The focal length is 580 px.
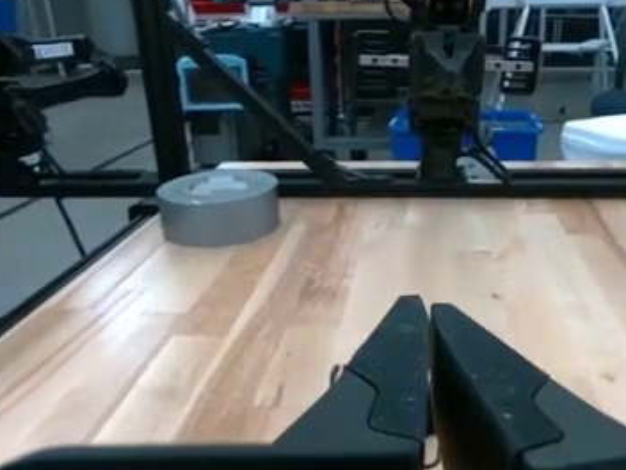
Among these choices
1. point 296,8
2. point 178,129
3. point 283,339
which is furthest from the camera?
point 296,8

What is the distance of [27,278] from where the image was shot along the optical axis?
2473 millimetres

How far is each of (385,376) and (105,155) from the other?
176.39 inches

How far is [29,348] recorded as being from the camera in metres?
0.47

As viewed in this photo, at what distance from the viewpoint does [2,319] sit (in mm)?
509

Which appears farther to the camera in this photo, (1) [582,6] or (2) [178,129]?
(1) [582,6]

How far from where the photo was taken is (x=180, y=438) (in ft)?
1.17

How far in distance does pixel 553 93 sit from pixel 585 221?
4930 mm

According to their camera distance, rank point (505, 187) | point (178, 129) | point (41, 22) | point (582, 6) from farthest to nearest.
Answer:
1. point (41, 22)
2. point (582, 6)
3. point (178, 129)
4. point (505, 187)

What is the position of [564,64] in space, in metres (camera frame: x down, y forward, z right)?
(-1.476, 4.759, 2.188)

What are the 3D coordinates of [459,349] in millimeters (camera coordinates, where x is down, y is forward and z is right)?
(17, 82, 21)

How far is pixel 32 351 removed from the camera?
465 millimetres

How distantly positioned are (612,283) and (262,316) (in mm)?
311

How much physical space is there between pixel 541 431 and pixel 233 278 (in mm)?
511

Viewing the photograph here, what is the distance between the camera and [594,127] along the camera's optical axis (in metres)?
1.75

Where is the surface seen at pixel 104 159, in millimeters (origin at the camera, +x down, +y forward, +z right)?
(-528, 4163, -1435)

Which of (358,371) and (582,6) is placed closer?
(358,371)

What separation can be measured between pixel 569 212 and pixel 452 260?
201 millimetres

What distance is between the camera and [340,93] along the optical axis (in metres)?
2.94

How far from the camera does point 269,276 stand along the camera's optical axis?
0.56 meters

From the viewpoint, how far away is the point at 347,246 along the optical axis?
1.999 feet

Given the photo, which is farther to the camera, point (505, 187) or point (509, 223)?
point (505, 187)

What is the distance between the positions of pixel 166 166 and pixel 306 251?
0.29 metres
